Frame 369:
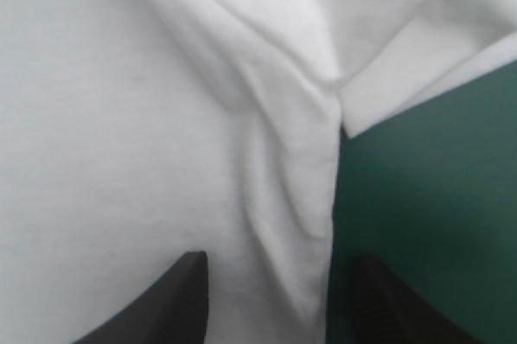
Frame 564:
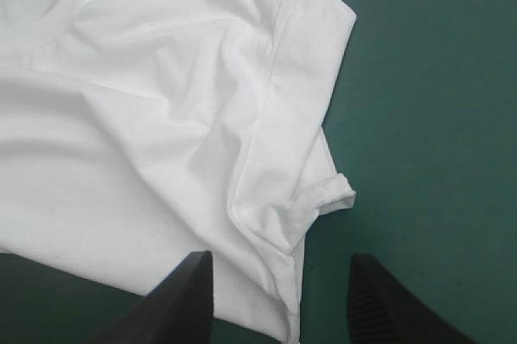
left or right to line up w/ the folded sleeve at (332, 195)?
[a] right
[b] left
[a] right
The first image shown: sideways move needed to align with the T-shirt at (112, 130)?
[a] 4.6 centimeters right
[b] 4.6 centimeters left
[b] 4.6 centimeters left
